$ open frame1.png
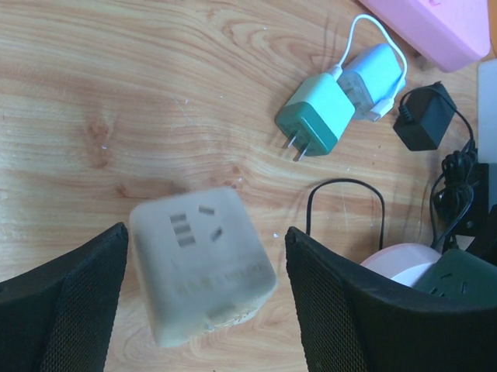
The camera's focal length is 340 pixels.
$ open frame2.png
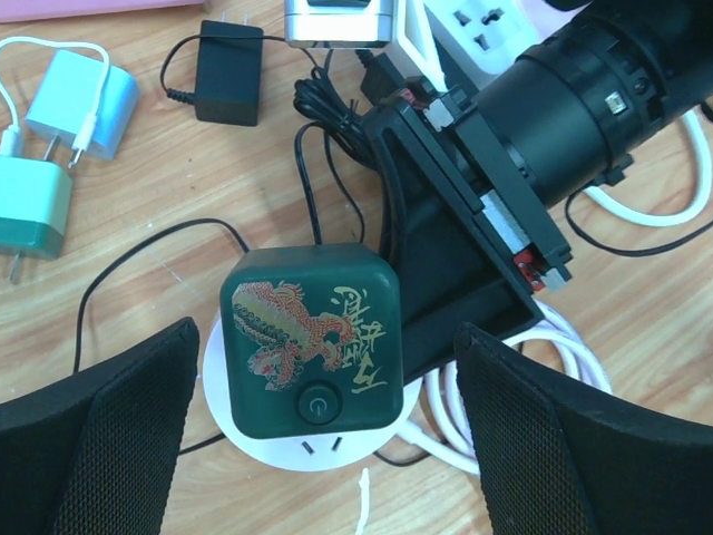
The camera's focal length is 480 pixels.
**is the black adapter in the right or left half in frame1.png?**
right

